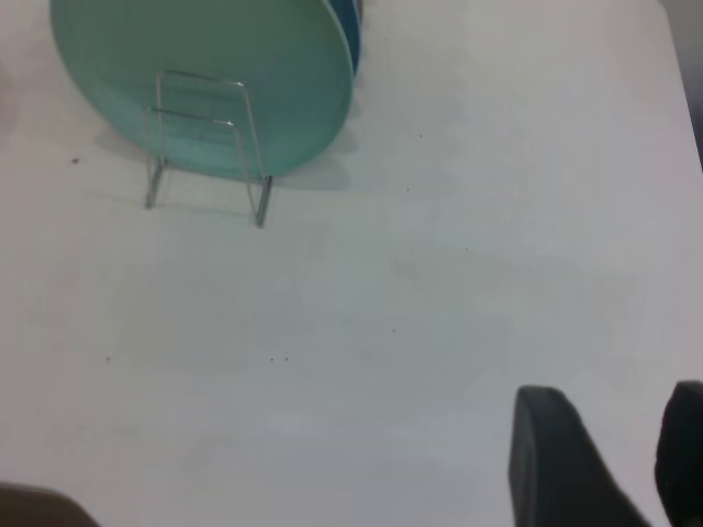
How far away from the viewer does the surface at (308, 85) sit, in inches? The depth is 17.4 in.
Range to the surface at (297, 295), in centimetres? The depth is 47.5 cm.
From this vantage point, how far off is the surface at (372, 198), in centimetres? 52.6 cm, roughly.
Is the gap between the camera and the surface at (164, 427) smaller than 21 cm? No
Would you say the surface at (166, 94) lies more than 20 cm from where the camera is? Yes
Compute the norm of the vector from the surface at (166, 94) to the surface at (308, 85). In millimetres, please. approx 107 mm
